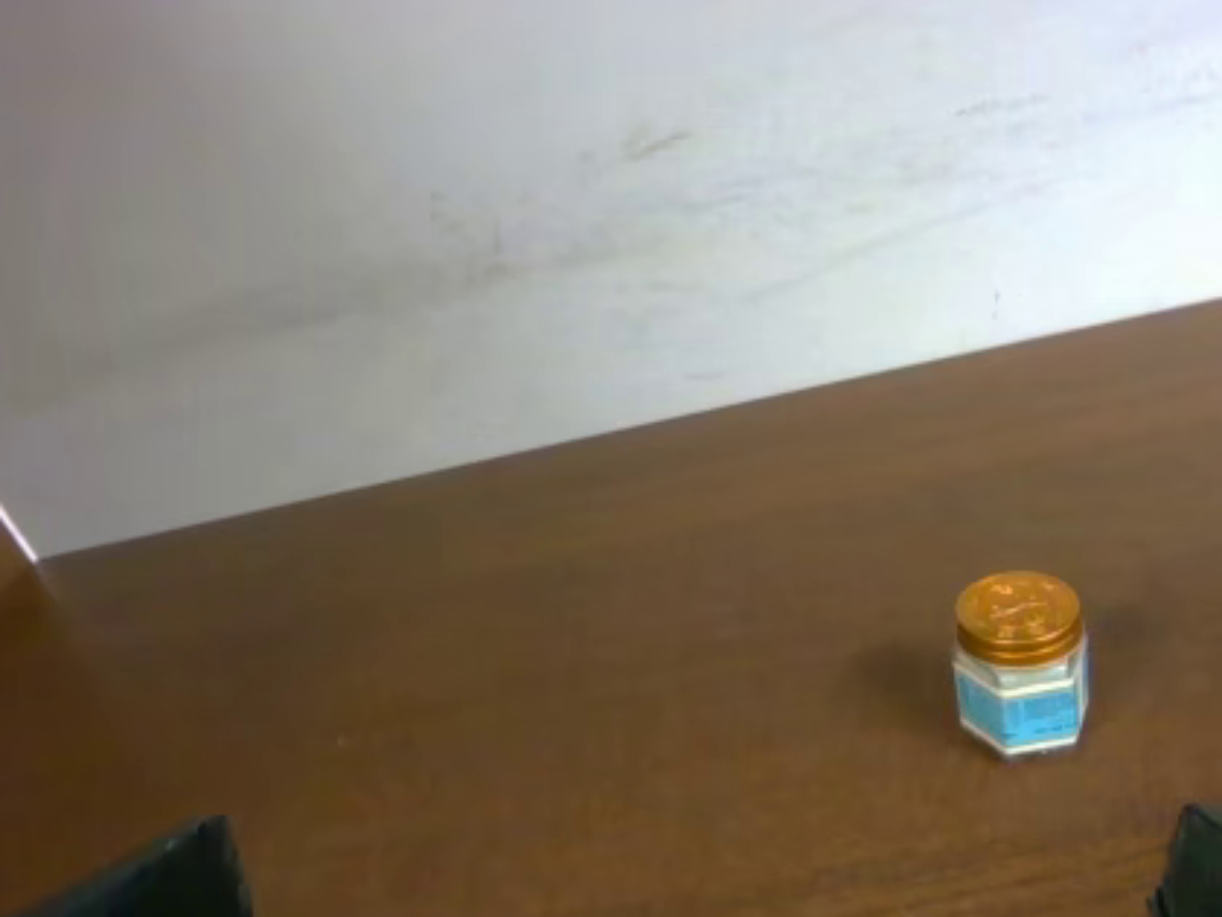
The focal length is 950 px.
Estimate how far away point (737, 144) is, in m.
0.55
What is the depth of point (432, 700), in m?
0.42
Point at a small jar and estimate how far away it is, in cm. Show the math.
Location: (1022, 697)
Endpoints: (1021, 572), (1021, 755)
Size in pixels = 755 - 572 = 183 px
Real size: about 6.1 cm
Distance = focal length * real size / size in pixels = 950 * 6.1 / 183 = 31.7 cm
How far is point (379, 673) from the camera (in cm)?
45.4
